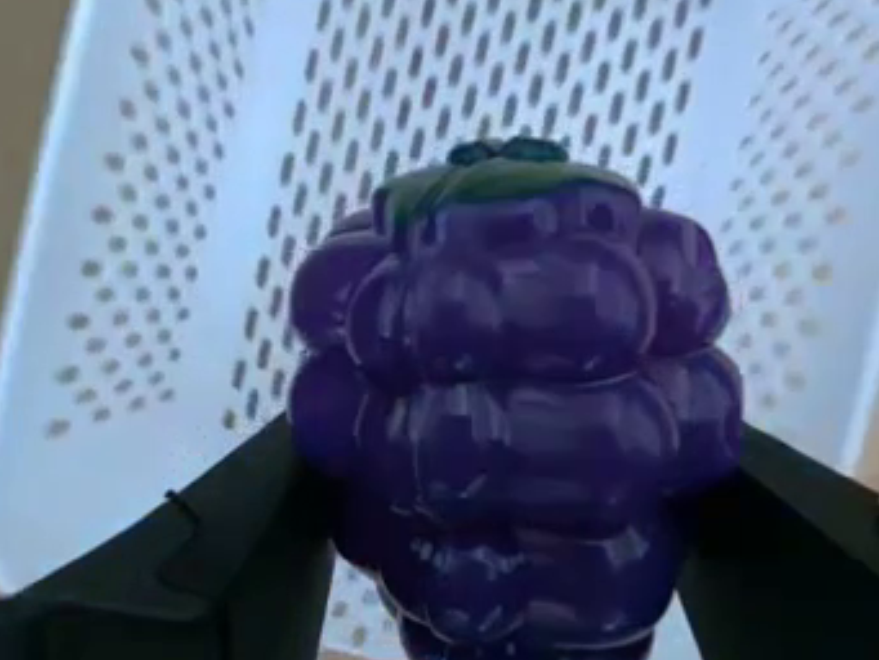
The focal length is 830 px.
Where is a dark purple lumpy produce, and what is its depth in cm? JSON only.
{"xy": [516, 393], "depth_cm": 7.7}
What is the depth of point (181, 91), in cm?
18.3
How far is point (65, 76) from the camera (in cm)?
14.0
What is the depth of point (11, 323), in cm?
14.7
